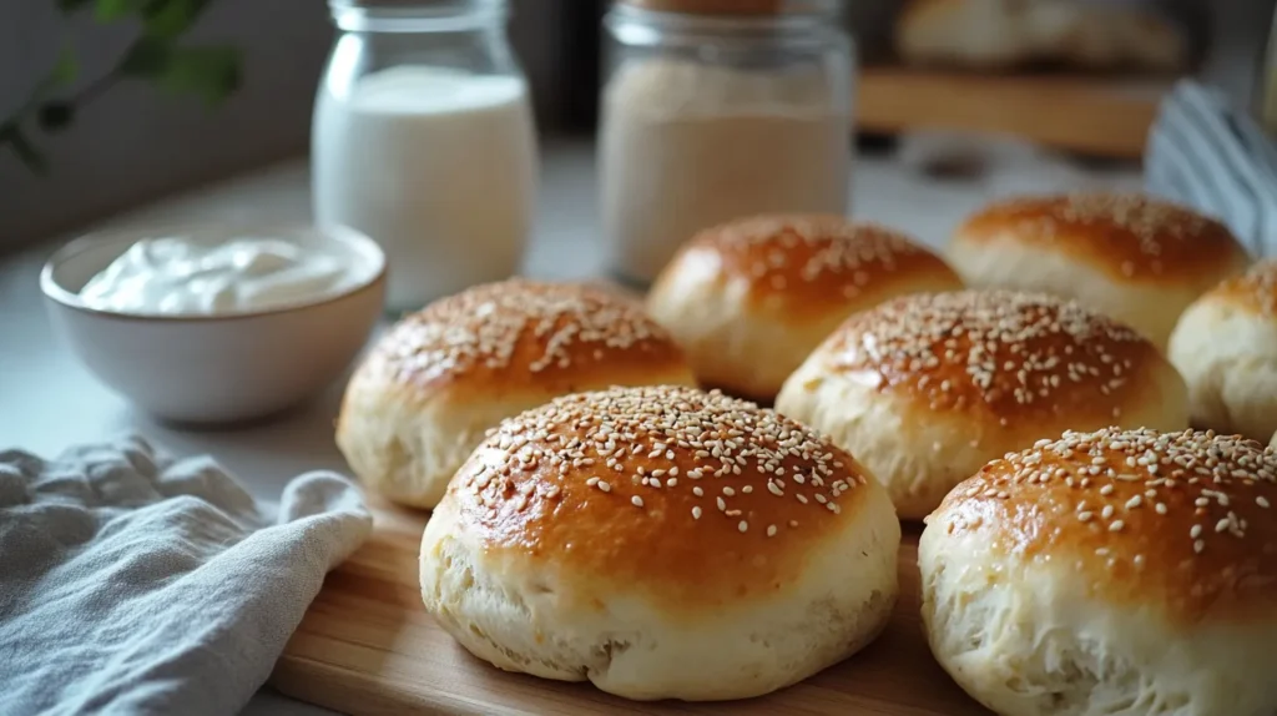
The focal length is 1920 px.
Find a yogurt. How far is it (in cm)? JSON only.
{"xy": [220, 275], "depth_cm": 56.3}
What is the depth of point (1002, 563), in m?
0.433
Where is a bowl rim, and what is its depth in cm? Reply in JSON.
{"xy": [228, 228], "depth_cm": 61.4}
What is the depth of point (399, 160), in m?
0.636
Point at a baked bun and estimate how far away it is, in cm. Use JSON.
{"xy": [659, 548], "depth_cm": 43.3}
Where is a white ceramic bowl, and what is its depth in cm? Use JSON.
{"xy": [213, 343], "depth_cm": 54.3}
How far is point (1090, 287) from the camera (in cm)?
60.6
